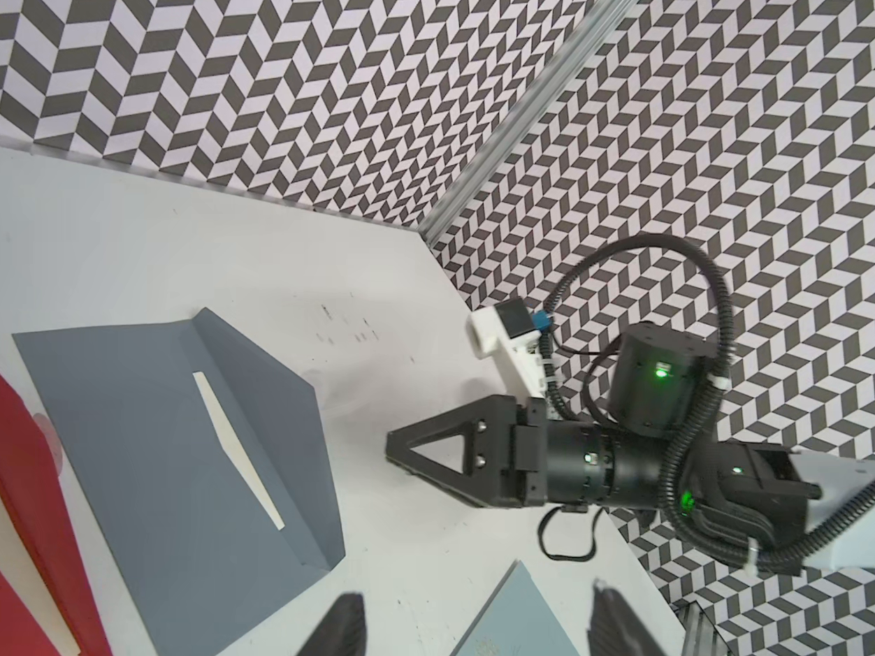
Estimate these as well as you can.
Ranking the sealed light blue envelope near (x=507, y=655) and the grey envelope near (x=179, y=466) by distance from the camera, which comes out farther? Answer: the sealed light blue envelope
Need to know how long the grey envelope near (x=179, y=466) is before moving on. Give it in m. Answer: 0.22 m
